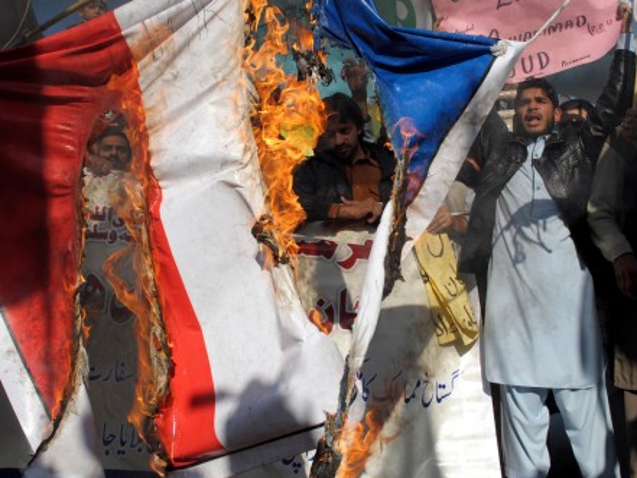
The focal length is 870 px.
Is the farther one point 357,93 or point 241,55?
point 357,93

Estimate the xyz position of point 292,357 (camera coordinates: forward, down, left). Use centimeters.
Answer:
(329, 45, 10)

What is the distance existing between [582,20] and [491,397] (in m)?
2.11

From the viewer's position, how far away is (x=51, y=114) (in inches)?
136

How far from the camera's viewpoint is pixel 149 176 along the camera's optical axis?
3.49 metres

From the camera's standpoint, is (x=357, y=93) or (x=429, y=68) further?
(x=357, y=93)

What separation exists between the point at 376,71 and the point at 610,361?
1910mm

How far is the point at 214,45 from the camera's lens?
3553 millimetres

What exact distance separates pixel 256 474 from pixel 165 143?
5.71ft

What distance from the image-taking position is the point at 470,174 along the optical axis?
4586 millimetres

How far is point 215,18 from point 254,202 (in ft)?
2.58

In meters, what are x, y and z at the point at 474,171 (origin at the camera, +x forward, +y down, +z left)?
(4.58, -0.36, -0.82)

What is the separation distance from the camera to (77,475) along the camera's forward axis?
3.30m

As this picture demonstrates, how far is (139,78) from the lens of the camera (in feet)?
11.6

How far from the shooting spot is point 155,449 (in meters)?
3.31

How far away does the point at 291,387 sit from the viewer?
10.7 feet

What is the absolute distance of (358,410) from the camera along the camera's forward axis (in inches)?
147

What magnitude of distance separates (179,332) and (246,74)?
1.08 m

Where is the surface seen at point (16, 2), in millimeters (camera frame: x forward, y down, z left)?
(5231, -1442, 1837)

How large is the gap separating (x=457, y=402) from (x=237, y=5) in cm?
219

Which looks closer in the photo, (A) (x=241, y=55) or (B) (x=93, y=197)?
(A) (x=241, y=55)
